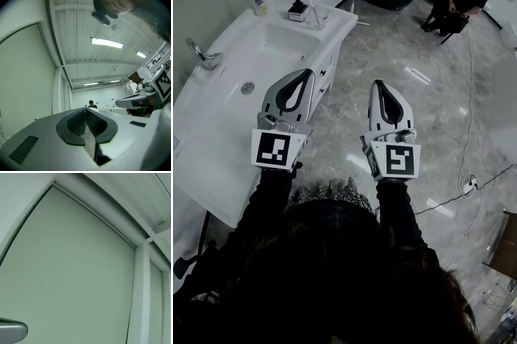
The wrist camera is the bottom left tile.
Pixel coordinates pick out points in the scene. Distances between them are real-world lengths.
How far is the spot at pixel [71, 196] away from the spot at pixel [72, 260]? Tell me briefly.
About 82 centimeters, straight-line.
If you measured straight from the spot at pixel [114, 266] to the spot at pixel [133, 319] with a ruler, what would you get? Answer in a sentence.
I get 73 centimeters.
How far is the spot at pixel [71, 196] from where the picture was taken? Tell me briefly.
Estimated at 146 centimeters.
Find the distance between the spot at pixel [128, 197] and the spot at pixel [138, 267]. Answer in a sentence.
I get 102 centimeters.
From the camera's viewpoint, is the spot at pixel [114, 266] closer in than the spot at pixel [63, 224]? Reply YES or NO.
NO.
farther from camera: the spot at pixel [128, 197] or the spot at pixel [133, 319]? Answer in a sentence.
That would be the spot at pixel [128, 197].
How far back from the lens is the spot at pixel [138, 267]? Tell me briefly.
Estimated at 167 centimeters.
